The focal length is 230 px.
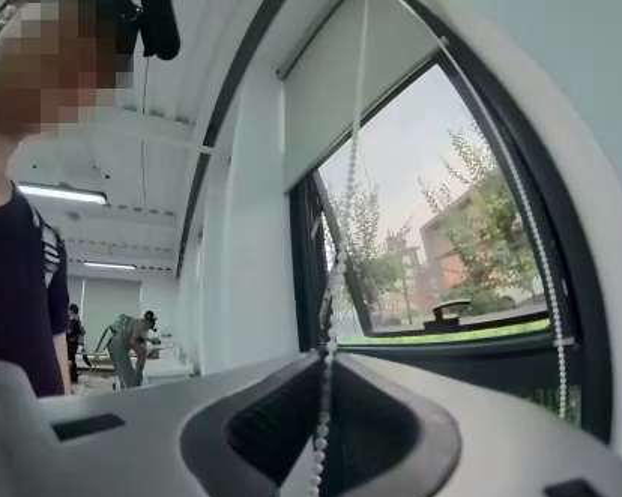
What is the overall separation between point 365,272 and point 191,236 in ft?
10.740

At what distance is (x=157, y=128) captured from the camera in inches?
63.45

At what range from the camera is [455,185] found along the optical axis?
0.523 m

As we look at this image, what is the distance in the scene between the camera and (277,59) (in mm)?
1058

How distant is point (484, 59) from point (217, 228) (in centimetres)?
168.6

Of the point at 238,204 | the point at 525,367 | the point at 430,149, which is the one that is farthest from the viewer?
the point at 238,204

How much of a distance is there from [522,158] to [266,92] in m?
1.176

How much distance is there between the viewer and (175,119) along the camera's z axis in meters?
1.696

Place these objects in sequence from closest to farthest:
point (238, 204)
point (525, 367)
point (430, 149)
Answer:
point (525, 367) → point (430, 149) → point (238, 204)

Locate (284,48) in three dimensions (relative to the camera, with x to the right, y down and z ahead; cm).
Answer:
(-16.7, -109.6, 100.0)

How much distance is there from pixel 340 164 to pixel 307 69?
530 mm

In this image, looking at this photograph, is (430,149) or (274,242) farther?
(274,242)

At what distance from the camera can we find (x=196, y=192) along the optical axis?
2.547 meters

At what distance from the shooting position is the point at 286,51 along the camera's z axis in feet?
3.325

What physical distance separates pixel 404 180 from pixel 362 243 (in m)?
0.276

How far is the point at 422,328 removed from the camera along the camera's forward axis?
63.8cm

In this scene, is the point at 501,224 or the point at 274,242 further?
the point at 274,242

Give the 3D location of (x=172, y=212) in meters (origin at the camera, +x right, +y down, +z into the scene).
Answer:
(-2.121, -0.535, 3.174)

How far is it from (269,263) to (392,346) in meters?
0.476

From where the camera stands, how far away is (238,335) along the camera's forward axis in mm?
651

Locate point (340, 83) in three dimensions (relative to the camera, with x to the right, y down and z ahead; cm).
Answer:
(9.2, -57.4, 67.3)

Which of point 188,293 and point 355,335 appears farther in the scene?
point 188,293

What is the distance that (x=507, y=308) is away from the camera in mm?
432
